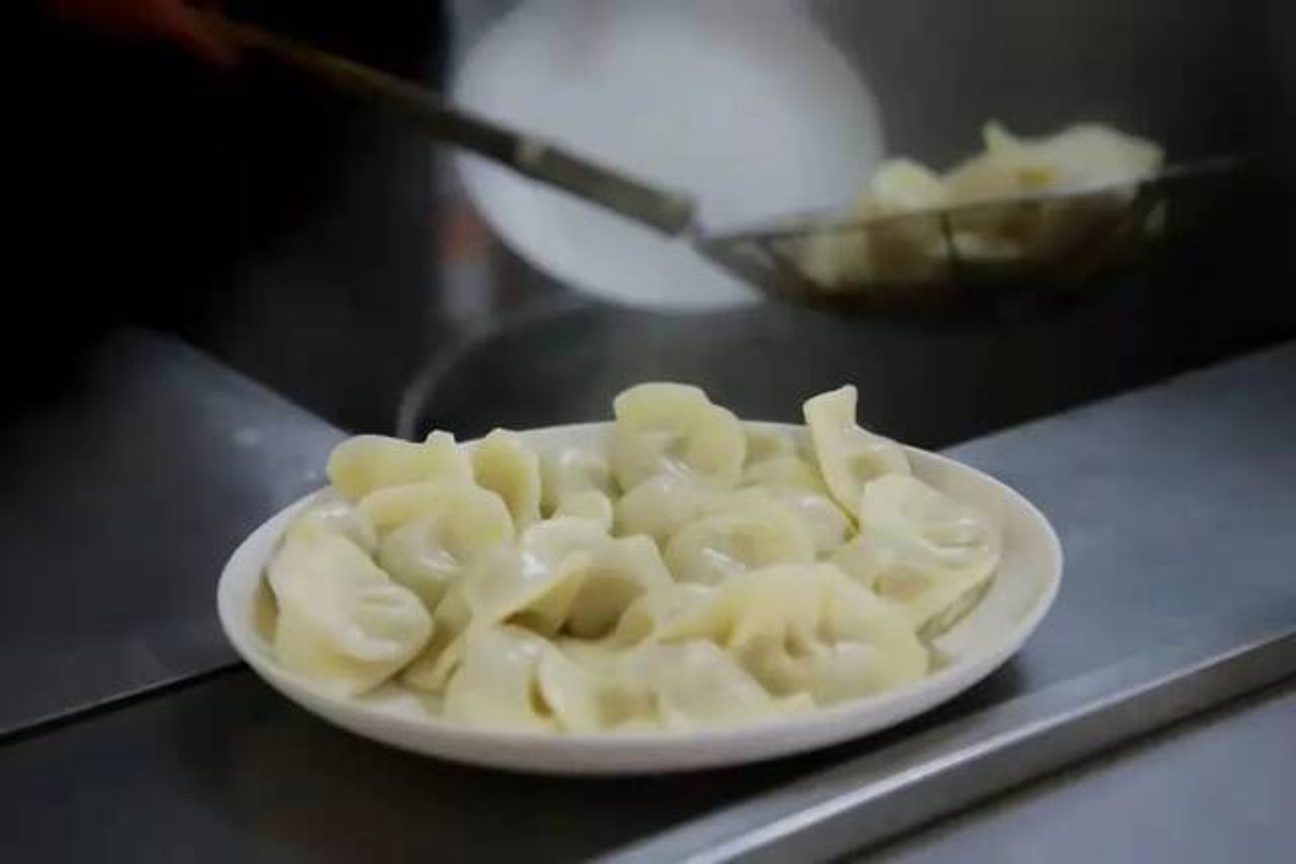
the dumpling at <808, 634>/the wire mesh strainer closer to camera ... The dumpling
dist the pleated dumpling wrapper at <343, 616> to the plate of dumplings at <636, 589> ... 0.089 m
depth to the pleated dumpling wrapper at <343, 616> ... 0.833 m
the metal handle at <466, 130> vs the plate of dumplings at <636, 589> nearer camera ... The plate of dumplings
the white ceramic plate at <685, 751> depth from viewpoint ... 0.791 m
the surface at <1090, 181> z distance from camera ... 1.194 m
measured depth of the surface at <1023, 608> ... 0.862 m
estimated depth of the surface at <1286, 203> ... 1.221 m
